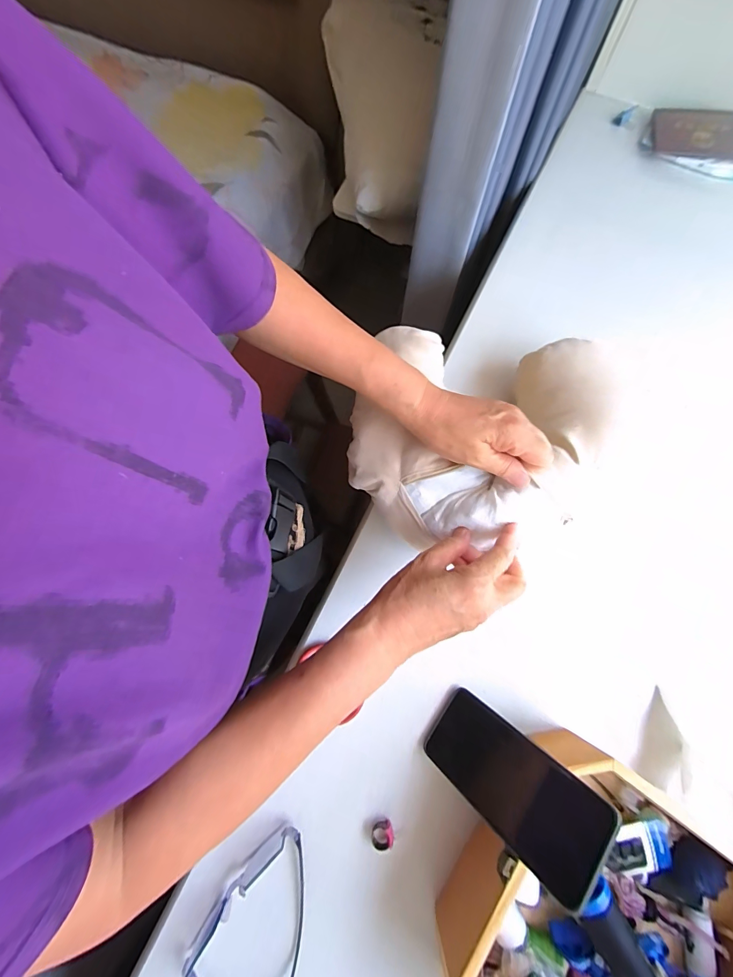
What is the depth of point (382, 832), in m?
0.37
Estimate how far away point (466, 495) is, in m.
0.36
